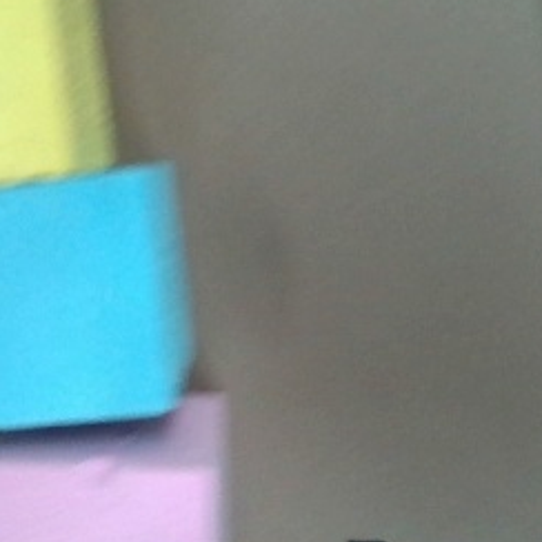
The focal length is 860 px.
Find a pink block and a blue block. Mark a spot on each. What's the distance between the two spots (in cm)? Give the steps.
Pink block: at (92, 520), depth ≈ 20.2 cm
Blue block: at (47, 287), depth ≈ 20.4 cm
Offset in the image plane ≈ 5.6 cm
Depth offset = 20.4 - 20.2 = 0.2 cm
Distance = √(offset in the image plane² + depth offset²) = √(5.6² + 0.2²) = 5.6 cm
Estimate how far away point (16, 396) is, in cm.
20.8
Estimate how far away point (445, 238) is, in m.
0.249
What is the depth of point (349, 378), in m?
0.257
